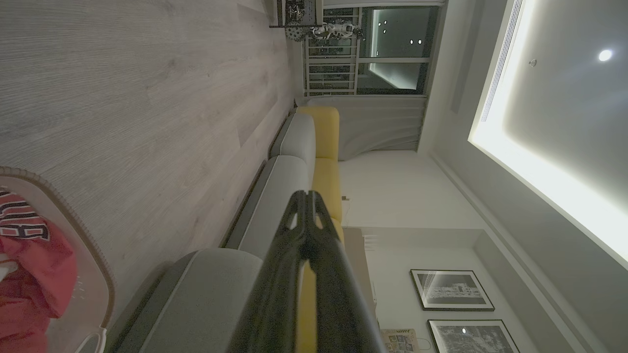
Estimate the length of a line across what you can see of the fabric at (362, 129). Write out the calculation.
Real span ≈ 89.9 cm
Endpoints: (362, 97), (362, 152)
Span in pixels = 152 - 97 = 55 px
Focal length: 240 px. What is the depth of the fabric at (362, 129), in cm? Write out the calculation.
Distance from the camera = focal length * real span / span in pixels = 240 * 89.9 / 55 = 392.3 cm
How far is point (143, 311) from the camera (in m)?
0.576
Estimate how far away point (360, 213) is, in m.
2.792
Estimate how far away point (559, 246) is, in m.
1.991
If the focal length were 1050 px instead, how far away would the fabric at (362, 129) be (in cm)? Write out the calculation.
Distance from the camera = focal length * real span / span in pixels = 1050 * 89.9 / 55 = 1716.3 cm
